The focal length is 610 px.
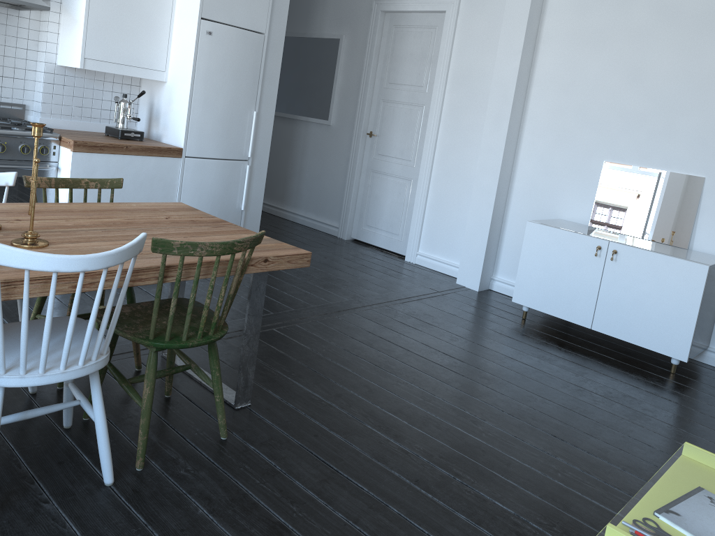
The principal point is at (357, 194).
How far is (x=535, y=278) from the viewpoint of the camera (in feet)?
14.5

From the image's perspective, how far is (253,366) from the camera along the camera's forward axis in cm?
264

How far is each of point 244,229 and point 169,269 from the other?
76 cm

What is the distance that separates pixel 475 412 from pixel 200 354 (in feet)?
4.55

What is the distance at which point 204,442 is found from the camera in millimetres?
2334

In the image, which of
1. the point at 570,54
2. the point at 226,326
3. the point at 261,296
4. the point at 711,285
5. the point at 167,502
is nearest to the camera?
the point at 167,502

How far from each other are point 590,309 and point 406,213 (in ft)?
7.28

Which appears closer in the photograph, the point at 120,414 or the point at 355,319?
the point at 120,414

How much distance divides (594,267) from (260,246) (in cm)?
257

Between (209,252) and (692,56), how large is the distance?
374cm

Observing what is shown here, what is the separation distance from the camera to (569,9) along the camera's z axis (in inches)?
191

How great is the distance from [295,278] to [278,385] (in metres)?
1.84

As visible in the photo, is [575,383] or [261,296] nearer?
[261,296]

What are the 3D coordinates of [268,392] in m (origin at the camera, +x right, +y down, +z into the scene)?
(-0.41, 0.90, 2.81)

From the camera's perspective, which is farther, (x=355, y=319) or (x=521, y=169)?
(x=521, y=169)

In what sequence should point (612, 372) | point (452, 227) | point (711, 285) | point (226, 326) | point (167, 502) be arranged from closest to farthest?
point (167, 502)
point (226, 326)
point (612, 372)
point (452, 227)
point (711, 285)

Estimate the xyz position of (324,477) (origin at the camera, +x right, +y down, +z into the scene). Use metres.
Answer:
(-0.12, 1.03, 2.23)

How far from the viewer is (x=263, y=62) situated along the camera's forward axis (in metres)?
4.81

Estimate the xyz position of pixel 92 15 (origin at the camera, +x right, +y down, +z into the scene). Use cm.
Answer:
(-177, -120, 411)

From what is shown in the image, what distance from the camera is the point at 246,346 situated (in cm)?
259

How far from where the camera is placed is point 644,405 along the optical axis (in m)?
3.31

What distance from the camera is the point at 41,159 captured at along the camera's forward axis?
12.9 feet

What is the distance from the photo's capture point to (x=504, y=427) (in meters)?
2.82
